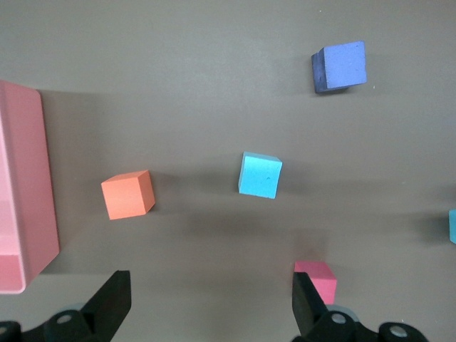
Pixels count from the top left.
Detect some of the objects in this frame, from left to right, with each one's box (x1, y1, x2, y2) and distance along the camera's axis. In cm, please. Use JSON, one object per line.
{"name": "pink plastic bin", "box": [0, 81, 59, 294], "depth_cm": 42.7}
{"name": "orange cube", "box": [101, 170, 155, 220], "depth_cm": 43.3}
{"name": "light blue cube", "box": [239, 152, 282, 199], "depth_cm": 43.1}
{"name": "pink cube", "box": [294, 261, 337, 304], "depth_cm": 47.6}
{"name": "light blue cube", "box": [311, 41, 367, 93], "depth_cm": 39.6}

